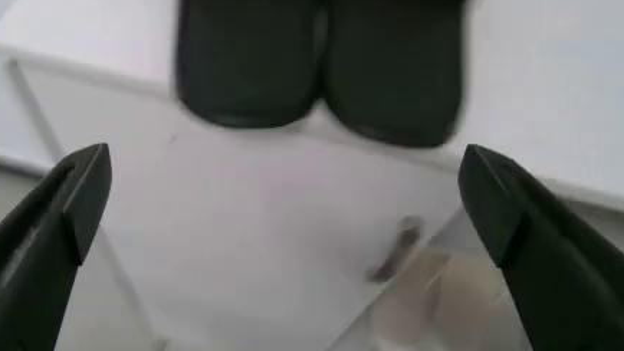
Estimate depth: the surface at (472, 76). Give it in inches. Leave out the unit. 11.0
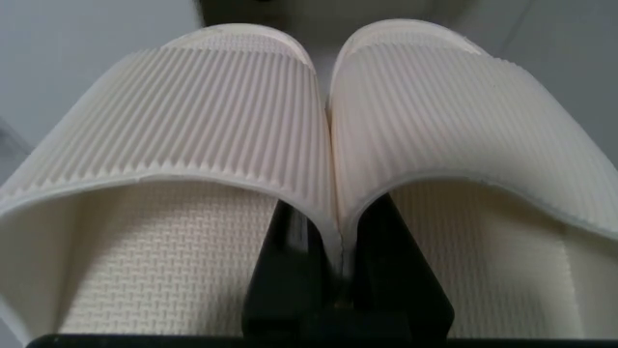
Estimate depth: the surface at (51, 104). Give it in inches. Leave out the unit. 13.2
